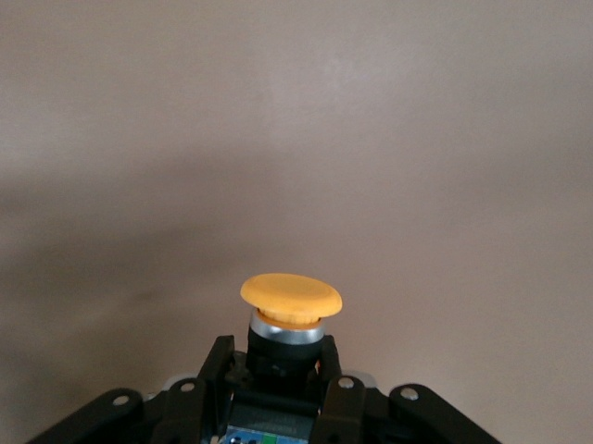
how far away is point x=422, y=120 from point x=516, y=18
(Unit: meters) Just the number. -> 0.150
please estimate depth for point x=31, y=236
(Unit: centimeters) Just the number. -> 41.9
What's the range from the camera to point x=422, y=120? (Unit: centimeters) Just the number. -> 42.5
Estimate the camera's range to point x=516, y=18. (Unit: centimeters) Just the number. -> 40.3
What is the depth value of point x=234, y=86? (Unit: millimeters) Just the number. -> 396
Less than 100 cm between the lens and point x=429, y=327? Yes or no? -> yes
